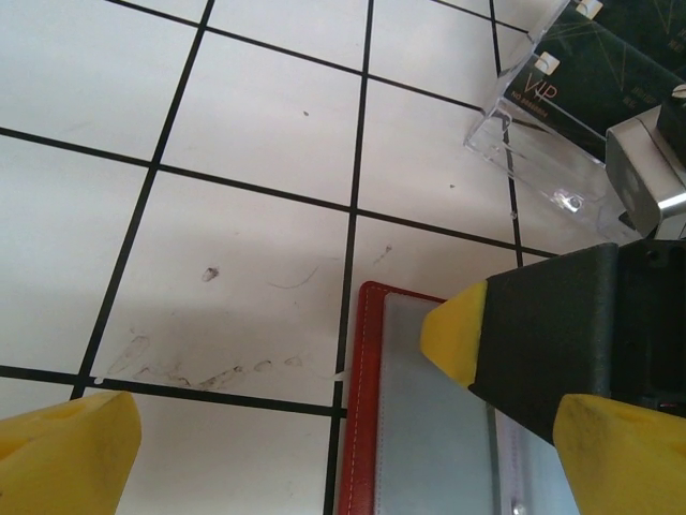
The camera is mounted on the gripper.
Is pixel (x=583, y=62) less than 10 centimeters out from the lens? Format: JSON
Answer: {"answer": false}
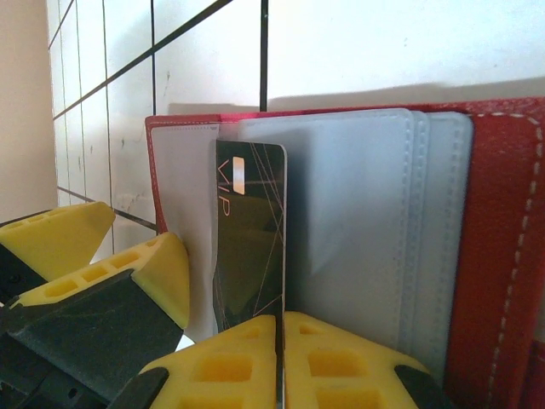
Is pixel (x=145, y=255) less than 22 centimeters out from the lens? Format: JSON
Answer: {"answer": true}
